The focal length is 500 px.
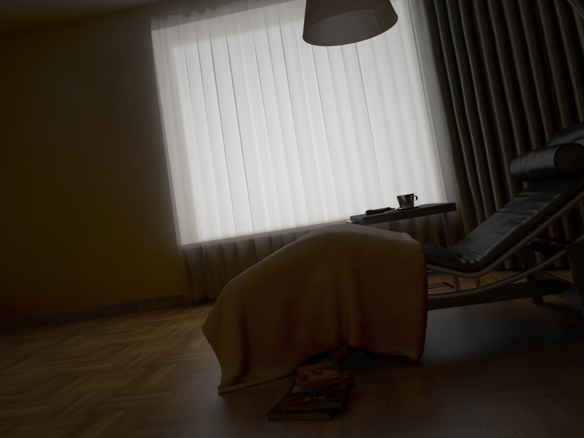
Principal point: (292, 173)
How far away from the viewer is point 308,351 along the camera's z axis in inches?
75.2

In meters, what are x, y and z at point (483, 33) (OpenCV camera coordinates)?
(1.25, -0.91, 3.28)

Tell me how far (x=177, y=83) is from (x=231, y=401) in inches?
110

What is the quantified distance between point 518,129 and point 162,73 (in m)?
2.64

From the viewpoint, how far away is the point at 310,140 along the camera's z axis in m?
3.80

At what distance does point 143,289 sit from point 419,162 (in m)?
2.38

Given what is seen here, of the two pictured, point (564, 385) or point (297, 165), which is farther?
point (297, 165)

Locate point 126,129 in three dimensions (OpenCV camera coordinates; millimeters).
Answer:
(-1350, -364, 4117)

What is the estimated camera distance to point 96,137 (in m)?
4.15

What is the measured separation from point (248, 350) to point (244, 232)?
194 cm

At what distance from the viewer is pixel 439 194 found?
145 inches

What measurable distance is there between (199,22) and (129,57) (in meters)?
0.67

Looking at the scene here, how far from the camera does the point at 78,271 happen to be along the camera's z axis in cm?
412

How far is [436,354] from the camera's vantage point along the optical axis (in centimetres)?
188

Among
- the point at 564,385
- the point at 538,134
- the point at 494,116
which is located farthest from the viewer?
the point at 494,116

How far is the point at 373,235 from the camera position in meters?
1.94

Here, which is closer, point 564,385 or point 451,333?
point 564,385

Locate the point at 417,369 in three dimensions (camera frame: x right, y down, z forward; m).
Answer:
(0.44, 0.68, 1.76)

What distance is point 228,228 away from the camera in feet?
12.7

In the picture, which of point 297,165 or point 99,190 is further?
point 99,190

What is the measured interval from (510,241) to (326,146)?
2.08 m

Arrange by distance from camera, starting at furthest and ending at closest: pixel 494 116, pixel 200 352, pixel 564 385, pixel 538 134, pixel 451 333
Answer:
pixel 494 116
pixel 538 134
pixel 200 352
pixel 451 333
pixel 564 385

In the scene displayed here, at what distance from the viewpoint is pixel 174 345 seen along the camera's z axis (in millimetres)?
2699
